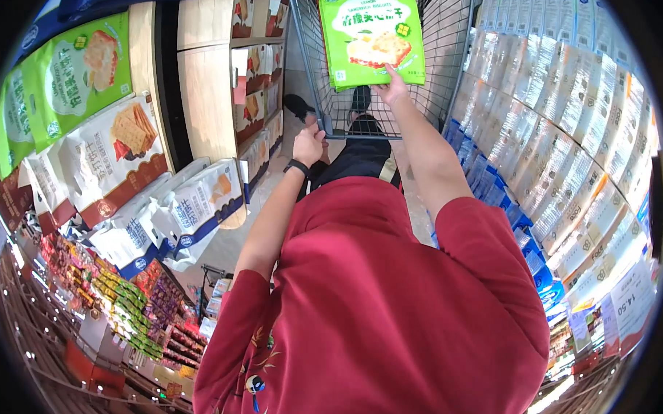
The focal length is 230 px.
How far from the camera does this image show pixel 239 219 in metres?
0.908

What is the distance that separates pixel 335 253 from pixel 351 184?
199 mm

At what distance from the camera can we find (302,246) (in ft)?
1.245

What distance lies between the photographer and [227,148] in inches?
27.00

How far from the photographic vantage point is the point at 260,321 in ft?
0.929

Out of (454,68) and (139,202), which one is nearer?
(139,202)

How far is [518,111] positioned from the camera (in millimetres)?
523

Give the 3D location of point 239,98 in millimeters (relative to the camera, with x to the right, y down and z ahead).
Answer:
(-277, -334, 586)

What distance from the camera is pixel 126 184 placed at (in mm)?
442

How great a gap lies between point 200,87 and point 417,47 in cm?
67.0

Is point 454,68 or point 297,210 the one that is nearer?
point 297,210

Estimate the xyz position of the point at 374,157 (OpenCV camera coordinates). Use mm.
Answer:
(108, -123, 544)

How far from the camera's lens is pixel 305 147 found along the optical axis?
18.97 inches

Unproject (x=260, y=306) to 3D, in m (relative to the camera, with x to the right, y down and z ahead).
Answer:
(-0.108, 0.152, 0.307)

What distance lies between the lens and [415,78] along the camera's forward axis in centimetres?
55.1

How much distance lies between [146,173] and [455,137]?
4.414 feet

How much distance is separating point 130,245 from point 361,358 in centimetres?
67.9

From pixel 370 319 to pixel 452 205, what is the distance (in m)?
0.182

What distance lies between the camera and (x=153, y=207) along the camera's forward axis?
19.72 inches

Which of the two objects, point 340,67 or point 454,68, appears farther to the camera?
point 454,68

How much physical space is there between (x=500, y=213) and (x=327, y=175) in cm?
41.2
